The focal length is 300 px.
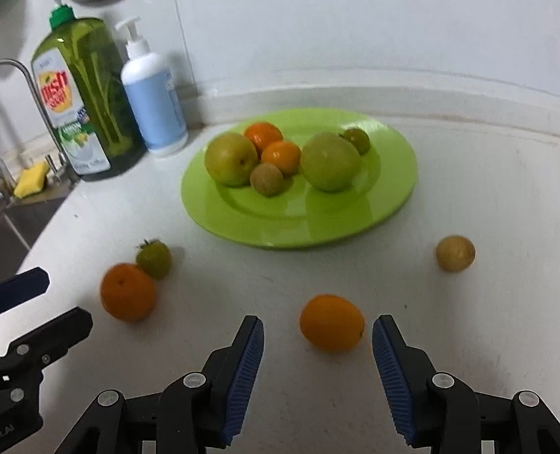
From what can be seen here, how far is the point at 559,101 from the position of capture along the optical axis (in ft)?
0.899

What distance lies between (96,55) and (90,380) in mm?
336

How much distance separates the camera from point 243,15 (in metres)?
0.311

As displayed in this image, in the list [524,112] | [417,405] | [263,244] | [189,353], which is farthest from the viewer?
[524,112]

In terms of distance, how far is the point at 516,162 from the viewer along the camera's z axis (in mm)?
265

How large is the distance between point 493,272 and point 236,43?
1.247 ft

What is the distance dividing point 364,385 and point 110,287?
17.3cm

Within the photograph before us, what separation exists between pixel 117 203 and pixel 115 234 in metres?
0.059

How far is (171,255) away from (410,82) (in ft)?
1.106

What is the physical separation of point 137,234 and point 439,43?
0.405 metres

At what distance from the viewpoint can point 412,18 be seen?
27.6 centimetres

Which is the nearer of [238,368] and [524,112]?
[238,368]

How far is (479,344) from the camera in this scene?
146mm

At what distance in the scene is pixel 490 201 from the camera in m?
0.229

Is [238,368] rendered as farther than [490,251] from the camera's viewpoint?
No

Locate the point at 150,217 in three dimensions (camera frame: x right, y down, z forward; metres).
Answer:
(-0.130, -0.010, 0.286)

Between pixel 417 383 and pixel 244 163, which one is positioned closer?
pixel 417 383

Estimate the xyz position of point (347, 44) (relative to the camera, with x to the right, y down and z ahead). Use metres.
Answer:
(0.076, -0.226, 0.320)

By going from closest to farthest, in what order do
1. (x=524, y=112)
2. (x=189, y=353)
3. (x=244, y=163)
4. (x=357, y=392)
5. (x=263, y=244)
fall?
1. (x=357, y=392)
2. (x=189, y=353)
3. (x=263, y=244)
4. (x=244, y=163)
5. (x=524, y=112)

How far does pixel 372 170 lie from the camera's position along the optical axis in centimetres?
26.7

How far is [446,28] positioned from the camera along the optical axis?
271mm

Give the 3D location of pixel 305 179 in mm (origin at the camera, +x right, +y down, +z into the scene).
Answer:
(21, -41, 255)

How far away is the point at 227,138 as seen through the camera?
262 millimetres
